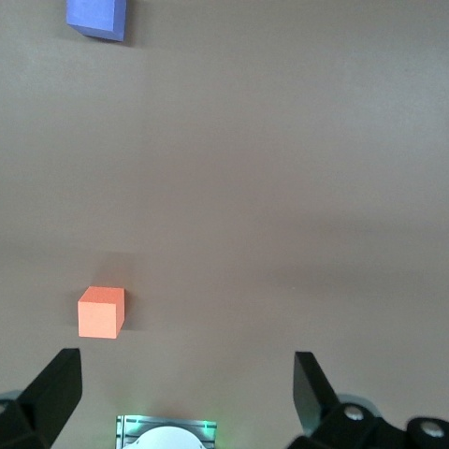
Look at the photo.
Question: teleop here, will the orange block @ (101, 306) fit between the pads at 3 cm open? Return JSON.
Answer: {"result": false}

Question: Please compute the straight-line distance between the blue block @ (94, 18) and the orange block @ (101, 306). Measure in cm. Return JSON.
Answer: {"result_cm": 40.8}

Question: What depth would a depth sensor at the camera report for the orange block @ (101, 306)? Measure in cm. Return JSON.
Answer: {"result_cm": 57.1}

